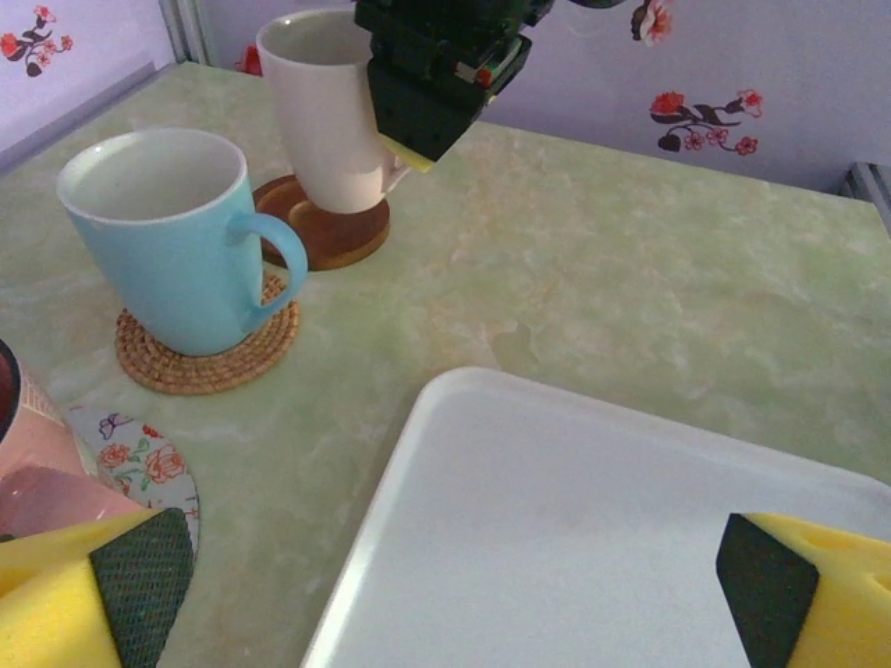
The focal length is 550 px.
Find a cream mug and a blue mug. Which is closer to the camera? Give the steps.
Cream mug: at (327, 125), depth ~ 30.0 cm
Blue mug: at (169, 237), depth ~ 23.9 cm
Comparison: 23.9 < 30.0
Closer: blue mug
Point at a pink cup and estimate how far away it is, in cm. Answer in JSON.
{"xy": [21, 433], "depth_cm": 15.6}
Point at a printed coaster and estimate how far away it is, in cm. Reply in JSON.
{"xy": [141, 472], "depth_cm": 27.1}
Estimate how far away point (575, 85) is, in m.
0.56
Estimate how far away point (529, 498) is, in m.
0.28
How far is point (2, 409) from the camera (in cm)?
17.7
